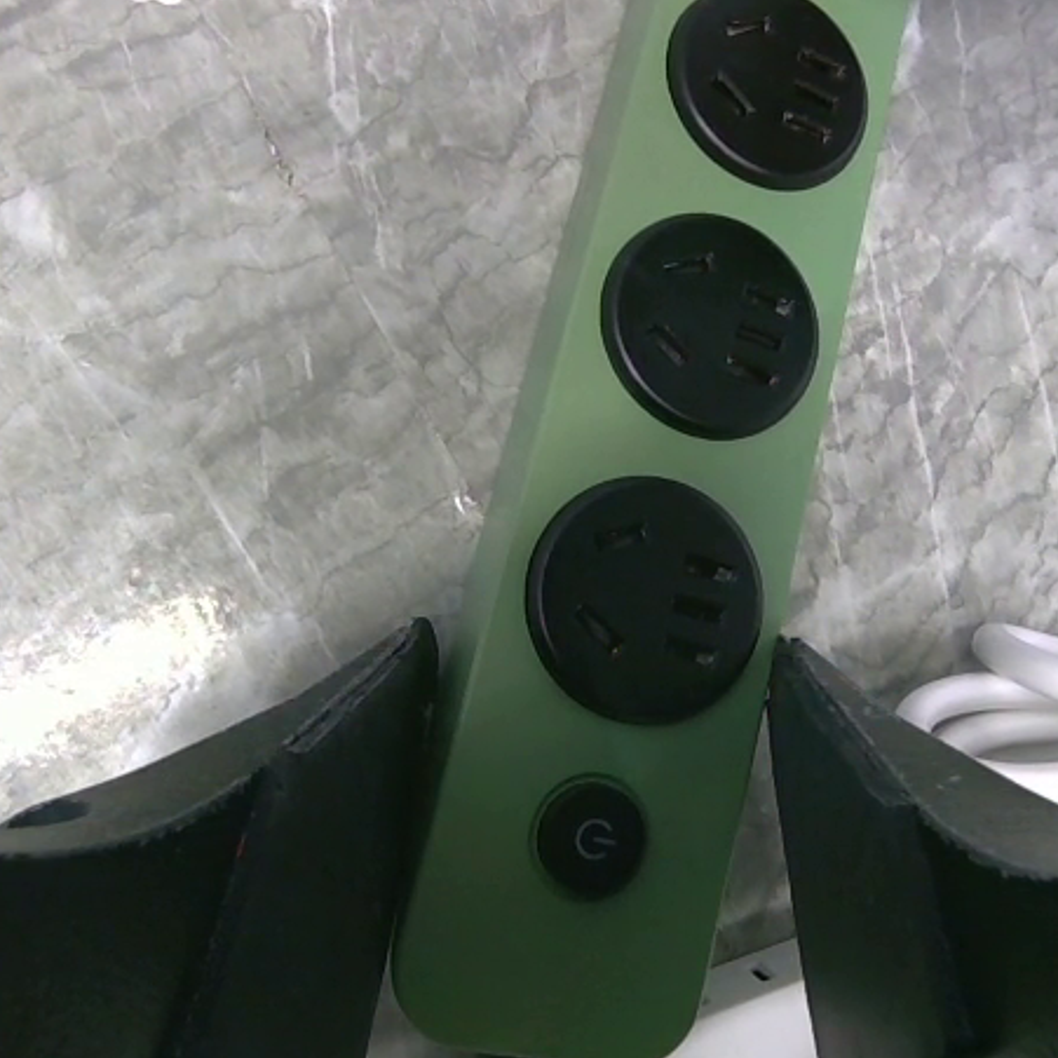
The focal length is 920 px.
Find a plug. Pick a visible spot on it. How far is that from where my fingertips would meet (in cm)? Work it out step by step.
Where the fingertips would meet: at (600, 655), depth ≈ 14.9 cm
Plug: at (711, 317), depth ≈ 13.8 cm
Ahead = object depth - fingertip depth = 13.8 - 14.9 = -1.1 cm
Right of the fingertips ≈ 1.7 cm
Down from the fingertips ≈ -5.2 cm
Total distance = √(ahead² + right² + down²) = √((-1.1)² + 1.7² + (-5.2)²) = 5.6 cm
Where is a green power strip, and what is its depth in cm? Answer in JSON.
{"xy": [627, 597], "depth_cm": 12.7}
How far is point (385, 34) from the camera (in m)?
0.164
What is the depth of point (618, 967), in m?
0.127
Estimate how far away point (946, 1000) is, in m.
0.064
